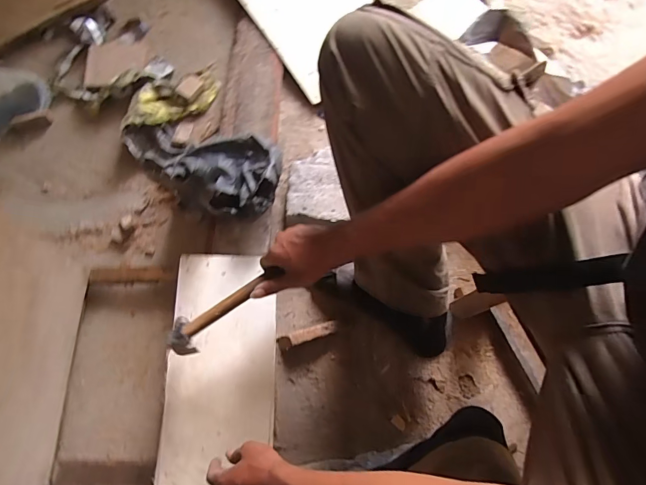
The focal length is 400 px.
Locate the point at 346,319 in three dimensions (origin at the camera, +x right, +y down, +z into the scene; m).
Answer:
(0.037, 0.134, 0.709)

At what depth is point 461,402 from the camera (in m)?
0.69

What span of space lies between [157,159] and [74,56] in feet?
1.14

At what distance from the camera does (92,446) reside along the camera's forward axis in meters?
0.62

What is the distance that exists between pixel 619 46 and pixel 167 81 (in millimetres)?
1034

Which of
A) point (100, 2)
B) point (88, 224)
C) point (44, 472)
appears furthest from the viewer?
point (100, 2)

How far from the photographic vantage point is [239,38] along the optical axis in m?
0.88

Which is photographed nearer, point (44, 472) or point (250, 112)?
point (44, 472)

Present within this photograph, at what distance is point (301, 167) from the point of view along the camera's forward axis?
744 millimetres

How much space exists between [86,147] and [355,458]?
0.77m

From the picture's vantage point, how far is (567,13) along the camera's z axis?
1034 millimetres

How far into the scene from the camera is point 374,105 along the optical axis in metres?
0.45

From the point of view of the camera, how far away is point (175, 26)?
35.96 inches

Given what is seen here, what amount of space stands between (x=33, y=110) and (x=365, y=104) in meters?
0.75

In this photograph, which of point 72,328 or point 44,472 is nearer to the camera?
point 44,472

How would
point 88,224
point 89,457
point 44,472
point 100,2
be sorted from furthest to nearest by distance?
point 100,2, point 88,224, point 89,457, point 44,472

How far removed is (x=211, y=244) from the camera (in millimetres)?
714

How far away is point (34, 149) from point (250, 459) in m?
0.77

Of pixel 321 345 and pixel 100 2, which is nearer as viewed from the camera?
pixel 321 345

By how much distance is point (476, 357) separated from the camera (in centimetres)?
72.4

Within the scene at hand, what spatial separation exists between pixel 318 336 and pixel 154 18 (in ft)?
2.73

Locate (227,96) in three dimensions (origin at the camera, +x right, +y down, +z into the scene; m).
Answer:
(-0.202, -0.307, 0.813)

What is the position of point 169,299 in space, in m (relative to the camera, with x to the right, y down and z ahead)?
(-0.287, 0.107, 0.717)
